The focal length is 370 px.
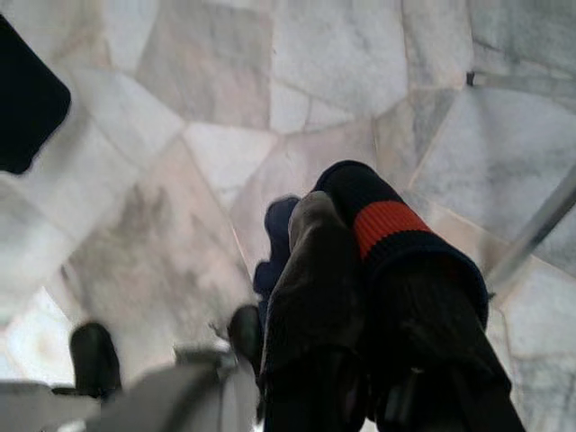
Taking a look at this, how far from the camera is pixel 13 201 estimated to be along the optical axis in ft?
2.252

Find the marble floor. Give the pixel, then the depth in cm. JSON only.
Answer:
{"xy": [163, 135], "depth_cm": 70.2}

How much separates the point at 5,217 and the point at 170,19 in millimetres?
500

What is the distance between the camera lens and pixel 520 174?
679 mm

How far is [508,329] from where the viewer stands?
0.639m

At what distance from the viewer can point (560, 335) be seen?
2.088 ft

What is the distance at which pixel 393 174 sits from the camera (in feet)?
2.242

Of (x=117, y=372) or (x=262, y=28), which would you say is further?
(x=262, y=28)

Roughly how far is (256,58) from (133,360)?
61.1 centimetres

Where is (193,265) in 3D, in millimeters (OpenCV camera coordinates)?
(-177, 100, 662)

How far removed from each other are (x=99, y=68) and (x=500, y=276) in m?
0.829

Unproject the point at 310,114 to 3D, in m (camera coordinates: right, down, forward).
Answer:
(0.038, -0.186, 0.703)

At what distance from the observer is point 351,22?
0.731 meters

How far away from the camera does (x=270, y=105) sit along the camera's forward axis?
2.321ft

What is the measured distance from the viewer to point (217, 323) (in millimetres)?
647

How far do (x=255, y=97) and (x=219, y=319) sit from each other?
423mm
